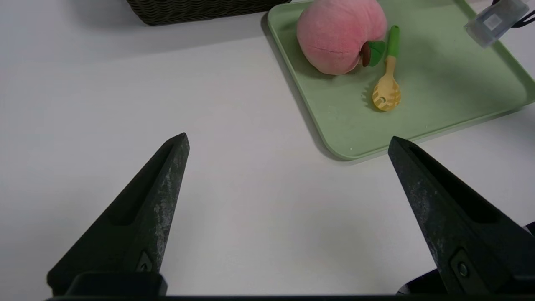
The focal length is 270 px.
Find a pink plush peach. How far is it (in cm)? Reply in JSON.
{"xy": [339, 23], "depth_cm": 31.5}
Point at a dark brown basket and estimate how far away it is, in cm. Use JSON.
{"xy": [156, 11], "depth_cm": 34.8}
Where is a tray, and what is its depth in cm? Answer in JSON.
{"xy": [465, 82], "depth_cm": 41.3}
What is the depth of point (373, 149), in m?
0.342
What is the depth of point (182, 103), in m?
0.334
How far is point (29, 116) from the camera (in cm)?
30.0
